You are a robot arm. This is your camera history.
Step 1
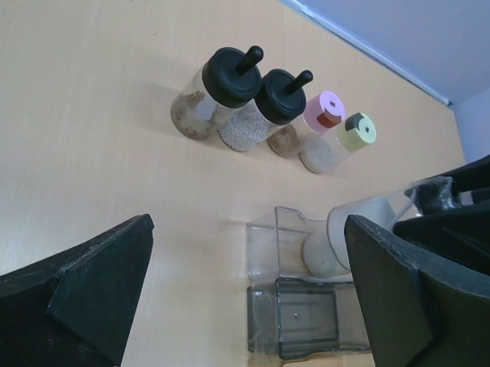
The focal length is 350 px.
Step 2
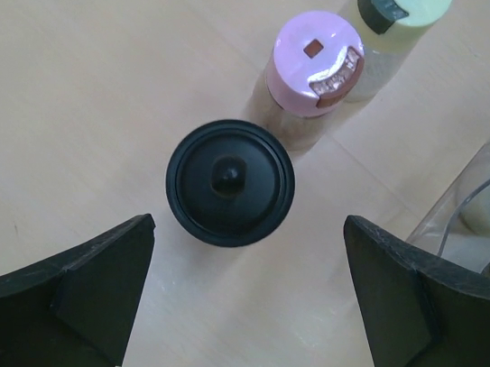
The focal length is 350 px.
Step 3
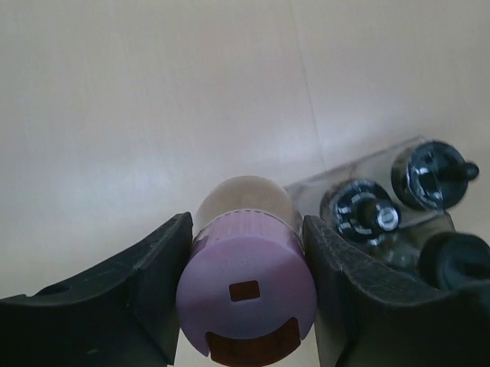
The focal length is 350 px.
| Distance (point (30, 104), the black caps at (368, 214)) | 33 centimetres |
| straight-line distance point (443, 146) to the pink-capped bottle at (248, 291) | 26 centimetres |
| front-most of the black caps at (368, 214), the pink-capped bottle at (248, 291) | The pink-capped bottle |
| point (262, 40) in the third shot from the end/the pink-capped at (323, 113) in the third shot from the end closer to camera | The pink-capped at (323, 113) in the third shot from the end |
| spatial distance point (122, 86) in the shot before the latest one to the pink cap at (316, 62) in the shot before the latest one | 17 centimetres |
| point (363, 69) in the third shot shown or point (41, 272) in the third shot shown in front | Point (41, 272) in the third shot shown |
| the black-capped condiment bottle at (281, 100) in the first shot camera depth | 40 centimetres |
